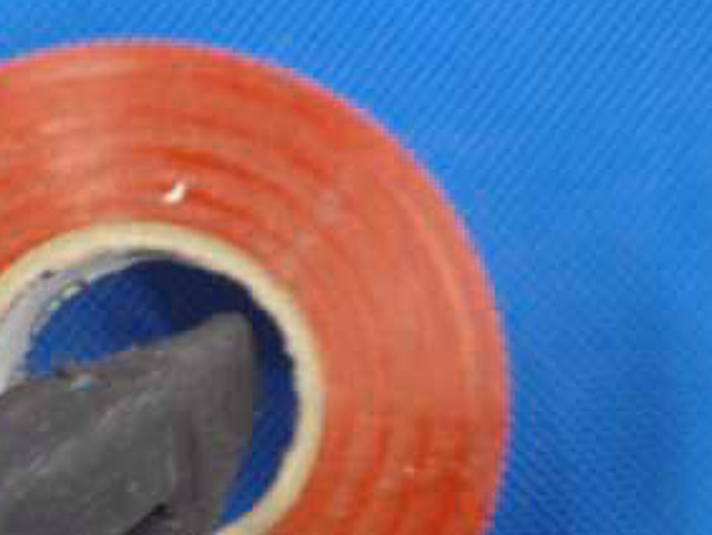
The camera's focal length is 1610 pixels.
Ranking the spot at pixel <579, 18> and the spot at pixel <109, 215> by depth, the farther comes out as the spot at pixel <579, 18>.
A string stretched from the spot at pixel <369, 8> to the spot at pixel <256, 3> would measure 1.3 centimetres.
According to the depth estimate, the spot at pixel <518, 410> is 18.4 centimetres from the camera.
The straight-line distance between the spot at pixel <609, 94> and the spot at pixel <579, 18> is 1.0 centimetres.
